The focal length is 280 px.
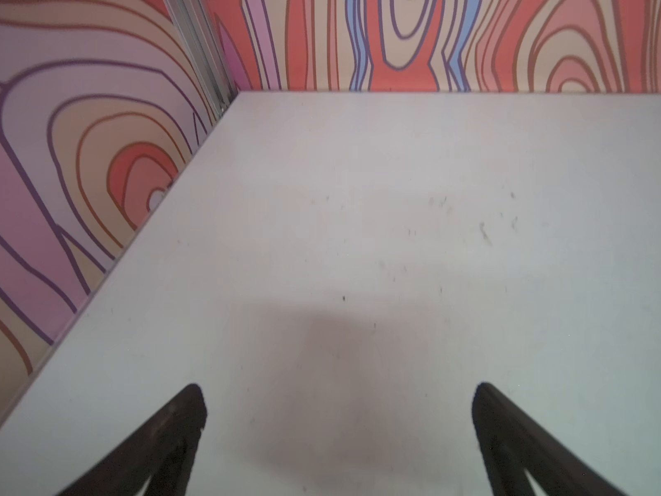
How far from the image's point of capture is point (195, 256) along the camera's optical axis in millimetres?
242

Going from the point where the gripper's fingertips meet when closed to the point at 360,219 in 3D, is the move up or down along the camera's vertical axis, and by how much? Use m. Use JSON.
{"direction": "up", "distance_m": 0.073}

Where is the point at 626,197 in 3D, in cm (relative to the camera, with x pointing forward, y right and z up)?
(22.3, 24.7, 3.9)

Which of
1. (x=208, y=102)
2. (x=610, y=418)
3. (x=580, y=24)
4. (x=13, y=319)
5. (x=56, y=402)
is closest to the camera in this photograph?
(x=610, y=418)

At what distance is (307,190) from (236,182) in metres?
0.079

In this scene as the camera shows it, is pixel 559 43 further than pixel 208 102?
No

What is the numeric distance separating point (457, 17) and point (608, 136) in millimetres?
202

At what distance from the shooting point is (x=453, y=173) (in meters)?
0.262

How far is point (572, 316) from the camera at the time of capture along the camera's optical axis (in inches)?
6.98

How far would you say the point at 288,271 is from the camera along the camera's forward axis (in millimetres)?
222

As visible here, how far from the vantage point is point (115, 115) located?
11.80 inches

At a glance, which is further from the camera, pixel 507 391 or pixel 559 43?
pixel 559 43

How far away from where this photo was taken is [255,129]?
343 millimetres

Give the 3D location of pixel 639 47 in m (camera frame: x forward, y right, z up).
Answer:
(0.297, 0.346, 0.209)

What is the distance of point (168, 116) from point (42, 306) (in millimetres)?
241

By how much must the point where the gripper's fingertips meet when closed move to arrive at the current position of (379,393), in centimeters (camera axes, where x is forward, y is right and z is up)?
(7.2, 2.8, -3.2)

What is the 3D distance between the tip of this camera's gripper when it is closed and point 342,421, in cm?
8.1

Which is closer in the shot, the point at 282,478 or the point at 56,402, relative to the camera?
the point at 282,478

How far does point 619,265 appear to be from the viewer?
7.55 inches

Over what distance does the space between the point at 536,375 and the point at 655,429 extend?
0.055 meters

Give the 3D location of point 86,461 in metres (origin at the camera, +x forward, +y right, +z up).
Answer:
(0.168, -0.143, -0.117)

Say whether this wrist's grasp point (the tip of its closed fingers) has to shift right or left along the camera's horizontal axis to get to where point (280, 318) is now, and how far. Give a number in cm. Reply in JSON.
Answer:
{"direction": "left", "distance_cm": 3.7}

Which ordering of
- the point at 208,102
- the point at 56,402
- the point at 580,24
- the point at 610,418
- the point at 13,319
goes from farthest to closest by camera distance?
the point at 208,102
the point at 580,24
the point at 13,319
the point at 56,402
the point at 610,418

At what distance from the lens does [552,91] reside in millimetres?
345

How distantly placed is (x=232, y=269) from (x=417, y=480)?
18.0 cm

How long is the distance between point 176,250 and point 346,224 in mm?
152

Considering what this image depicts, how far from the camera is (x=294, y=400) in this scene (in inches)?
6.73
